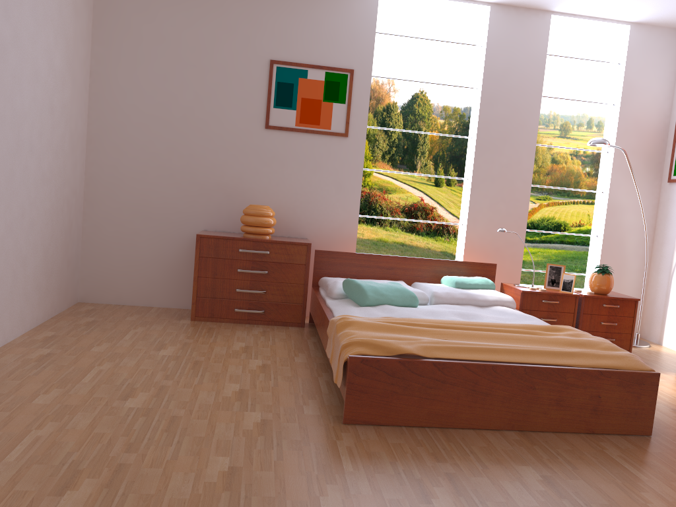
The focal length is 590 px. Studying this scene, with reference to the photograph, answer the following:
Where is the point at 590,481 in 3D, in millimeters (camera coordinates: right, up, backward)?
(926, -836, -2146)

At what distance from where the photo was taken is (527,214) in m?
4.82

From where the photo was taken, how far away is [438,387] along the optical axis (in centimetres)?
252

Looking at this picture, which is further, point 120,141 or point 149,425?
point 120,141

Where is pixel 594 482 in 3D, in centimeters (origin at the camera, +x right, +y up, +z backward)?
(94, -84, -214)

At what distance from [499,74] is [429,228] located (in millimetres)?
2469

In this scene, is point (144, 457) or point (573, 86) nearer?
point (144, 457)

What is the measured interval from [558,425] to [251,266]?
2.34m

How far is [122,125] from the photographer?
172 inches

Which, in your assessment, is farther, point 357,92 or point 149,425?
point 357,92

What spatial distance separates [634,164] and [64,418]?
461 centimetres

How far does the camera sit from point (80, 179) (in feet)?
14.0

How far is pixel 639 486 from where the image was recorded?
2.14 metres

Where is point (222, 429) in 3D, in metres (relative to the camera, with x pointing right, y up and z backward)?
(-0.46, -0.70, -2.32)

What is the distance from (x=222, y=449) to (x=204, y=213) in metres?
2.64

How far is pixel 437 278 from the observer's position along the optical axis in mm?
4517

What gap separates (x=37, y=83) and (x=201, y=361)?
1.85 m

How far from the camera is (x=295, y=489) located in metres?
1.89

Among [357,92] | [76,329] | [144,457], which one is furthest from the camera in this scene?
[357,92]

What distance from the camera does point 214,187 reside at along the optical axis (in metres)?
4.49

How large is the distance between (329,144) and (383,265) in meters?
1.03

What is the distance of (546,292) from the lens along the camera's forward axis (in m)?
4.15

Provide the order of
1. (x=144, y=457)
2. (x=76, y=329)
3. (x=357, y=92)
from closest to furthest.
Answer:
1. (x=144, y=457)
2. (x=76, y=329)
3. (x=357, y=92)
